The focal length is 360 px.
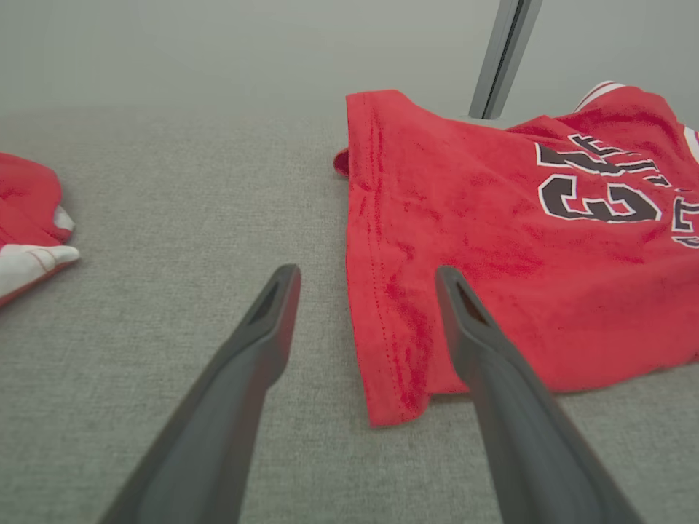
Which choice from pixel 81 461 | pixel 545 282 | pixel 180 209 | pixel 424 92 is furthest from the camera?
pixel 424 92

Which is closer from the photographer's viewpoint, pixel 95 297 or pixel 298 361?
pixel 298 361

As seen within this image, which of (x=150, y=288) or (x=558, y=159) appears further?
(x=558, y=159)

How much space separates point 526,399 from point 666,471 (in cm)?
13.9

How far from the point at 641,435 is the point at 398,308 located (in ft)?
0.39

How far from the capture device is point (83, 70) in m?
0.61

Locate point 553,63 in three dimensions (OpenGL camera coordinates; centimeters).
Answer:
(35.3, 34.5, -57.6)

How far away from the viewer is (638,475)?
0.14 m

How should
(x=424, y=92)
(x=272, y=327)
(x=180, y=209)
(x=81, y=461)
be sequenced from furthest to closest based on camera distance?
1. (x=424, y=92)
2. (x=180, y=209)
3. (x=81, y=461)
4. (x=272, y=327)

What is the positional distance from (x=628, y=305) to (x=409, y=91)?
0.56 m

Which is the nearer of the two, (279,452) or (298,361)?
(279,452)

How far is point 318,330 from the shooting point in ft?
0.57

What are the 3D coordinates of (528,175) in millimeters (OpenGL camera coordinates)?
(125, 61, -238)

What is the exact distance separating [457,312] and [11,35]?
83.0cm

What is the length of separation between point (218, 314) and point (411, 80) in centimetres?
57.6

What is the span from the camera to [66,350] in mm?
167

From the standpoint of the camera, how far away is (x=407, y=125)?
8.73 inches

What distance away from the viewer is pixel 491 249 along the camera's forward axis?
191mm

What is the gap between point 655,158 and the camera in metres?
0.28

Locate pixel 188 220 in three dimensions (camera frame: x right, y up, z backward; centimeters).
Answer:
(-9.8, 2.5, -22.5)

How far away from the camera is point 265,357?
0.08 meters

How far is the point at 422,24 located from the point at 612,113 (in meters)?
0.37

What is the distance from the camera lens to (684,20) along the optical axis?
0.51 m
